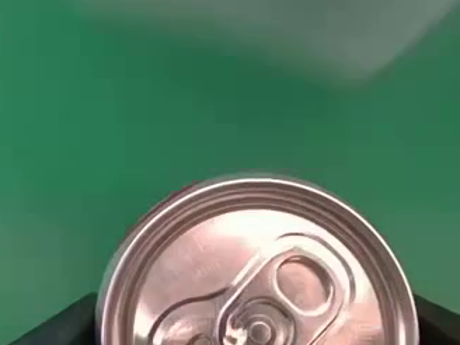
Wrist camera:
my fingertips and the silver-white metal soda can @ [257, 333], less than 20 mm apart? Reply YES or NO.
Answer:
NO.
